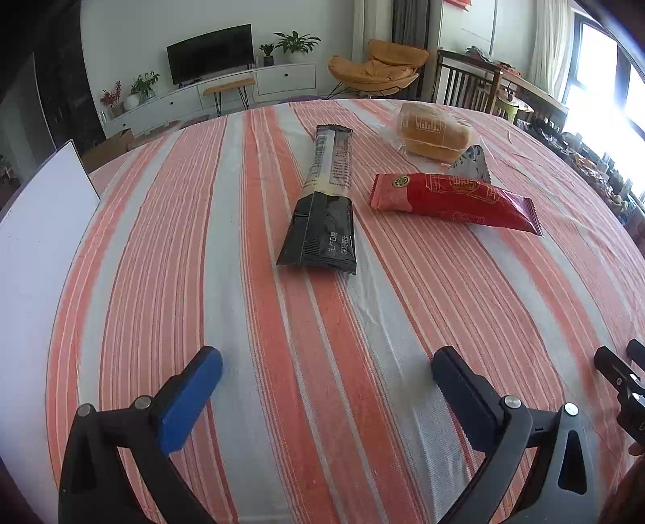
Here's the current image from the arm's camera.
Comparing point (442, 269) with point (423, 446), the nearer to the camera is point (423, 446).
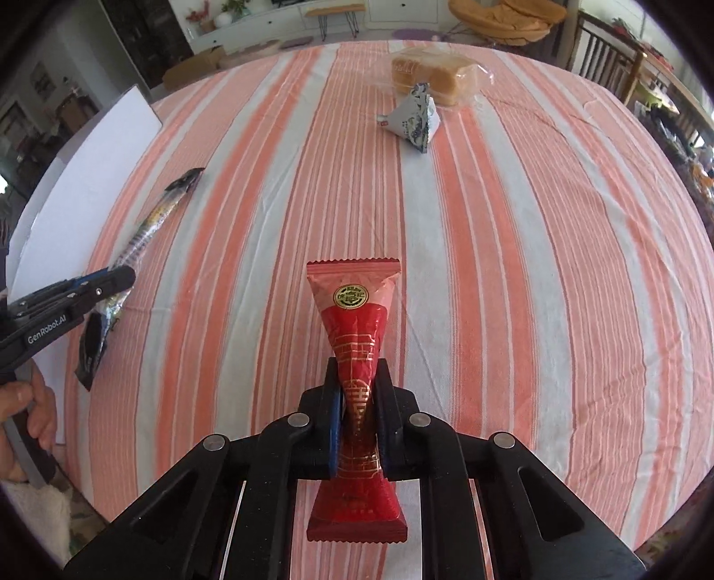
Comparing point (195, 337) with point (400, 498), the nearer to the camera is point (400, 498).
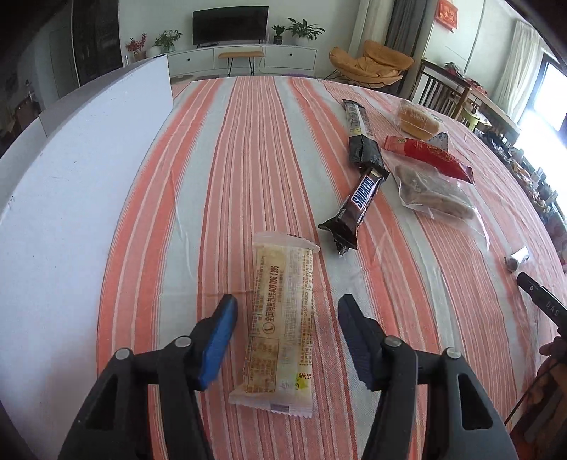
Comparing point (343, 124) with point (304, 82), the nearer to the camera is point (343, 124).
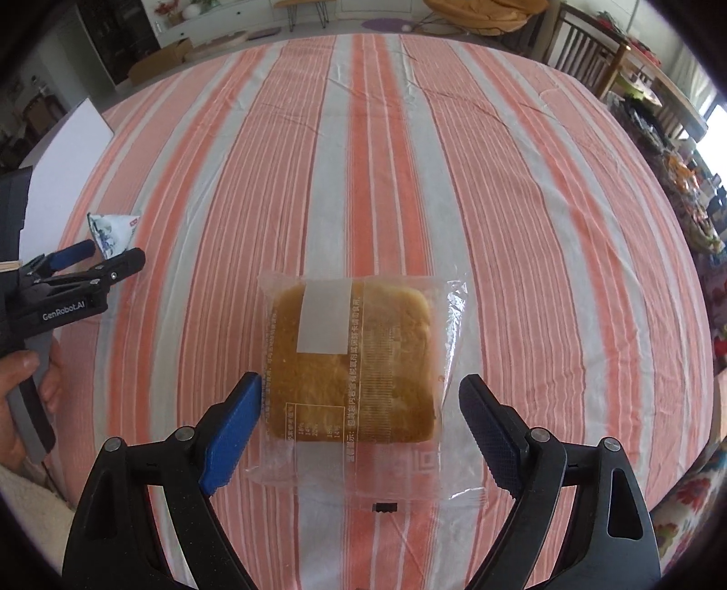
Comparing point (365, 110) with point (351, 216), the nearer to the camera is point (351, 216).
